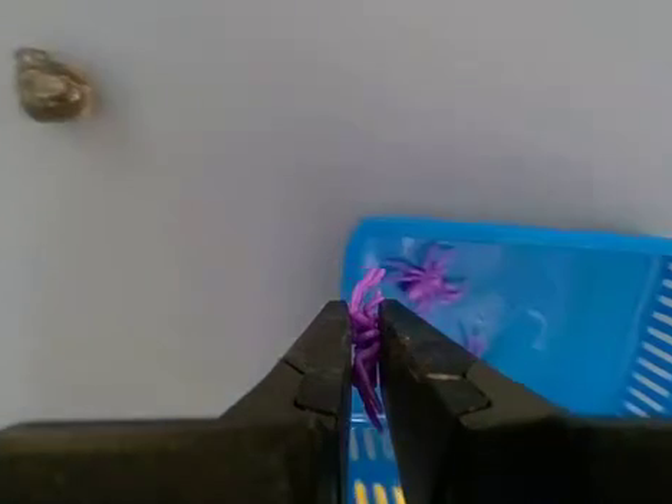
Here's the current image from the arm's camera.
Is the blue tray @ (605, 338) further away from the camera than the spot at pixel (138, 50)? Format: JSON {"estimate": true}
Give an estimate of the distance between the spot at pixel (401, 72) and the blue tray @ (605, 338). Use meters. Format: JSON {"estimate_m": 0.140}
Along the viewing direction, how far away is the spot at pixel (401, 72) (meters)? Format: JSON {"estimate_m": 0.160}
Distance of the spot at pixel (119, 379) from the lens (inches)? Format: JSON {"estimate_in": 7.1}
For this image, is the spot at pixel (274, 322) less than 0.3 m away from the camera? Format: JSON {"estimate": true}
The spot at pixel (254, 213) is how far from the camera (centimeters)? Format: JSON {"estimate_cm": 16.9}
